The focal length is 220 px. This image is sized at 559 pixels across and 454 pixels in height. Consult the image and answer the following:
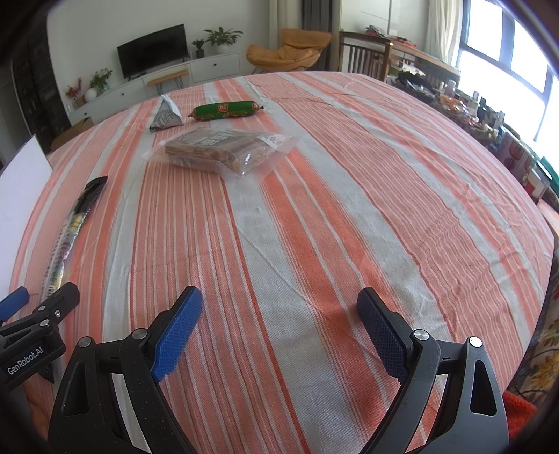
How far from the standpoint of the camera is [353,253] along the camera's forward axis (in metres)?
0.137

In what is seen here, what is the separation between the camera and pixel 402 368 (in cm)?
5.8

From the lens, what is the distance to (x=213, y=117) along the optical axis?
264 mm

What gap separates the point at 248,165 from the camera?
0.584ft

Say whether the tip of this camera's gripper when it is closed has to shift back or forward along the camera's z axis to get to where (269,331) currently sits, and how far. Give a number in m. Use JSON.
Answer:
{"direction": "back", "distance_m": 0.021}

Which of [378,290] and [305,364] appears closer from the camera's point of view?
[305,364]

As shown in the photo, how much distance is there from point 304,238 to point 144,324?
12.0 centimetres

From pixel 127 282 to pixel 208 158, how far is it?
0.402 ft

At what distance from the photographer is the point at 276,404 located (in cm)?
8.3

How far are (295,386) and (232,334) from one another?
0.044m

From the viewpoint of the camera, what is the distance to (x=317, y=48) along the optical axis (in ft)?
5.220

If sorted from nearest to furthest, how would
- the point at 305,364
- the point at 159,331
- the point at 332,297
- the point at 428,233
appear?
the point at 159,331 < the point at 305,364 < the point at 332,297 < the point at 428,233

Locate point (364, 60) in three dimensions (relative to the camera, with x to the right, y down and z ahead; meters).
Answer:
(0.840, -1.626, 1.442)

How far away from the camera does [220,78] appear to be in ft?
6.968

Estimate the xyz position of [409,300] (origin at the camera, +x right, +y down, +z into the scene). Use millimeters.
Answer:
(85, 44, 113)

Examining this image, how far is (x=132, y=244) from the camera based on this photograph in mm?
143

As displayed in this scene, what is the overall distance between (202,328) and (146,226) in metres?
0.099

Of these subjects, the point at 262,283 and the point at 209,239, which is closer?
the point at 262,283

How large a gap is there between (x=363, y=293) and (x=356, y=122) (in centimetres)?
25.2

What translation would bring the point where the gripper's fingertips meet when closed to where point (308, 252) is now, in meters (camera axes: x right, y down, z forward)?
(0.020, -0.023, 0.009)

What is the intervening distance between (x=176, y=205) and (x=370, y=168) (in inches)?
7.27

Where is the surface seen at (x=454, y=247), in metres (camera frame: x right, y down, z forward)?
(0.149, 0.013, 0.135)

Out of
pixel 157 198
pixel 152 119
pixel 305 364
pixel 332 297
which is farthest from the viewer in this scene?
pixel 152 119

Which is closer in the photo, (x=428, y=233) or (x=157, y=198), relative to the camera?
(x=428, y=233)

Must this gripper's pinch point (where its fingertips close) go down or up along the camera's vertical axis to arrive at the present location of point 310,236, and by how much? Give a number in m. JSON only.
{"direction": "up", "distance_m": 0.033}

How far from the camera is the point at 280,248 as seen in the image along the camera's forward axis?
141 millimetres

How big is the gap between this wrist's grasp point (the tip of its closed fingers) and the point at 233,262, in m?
0.033
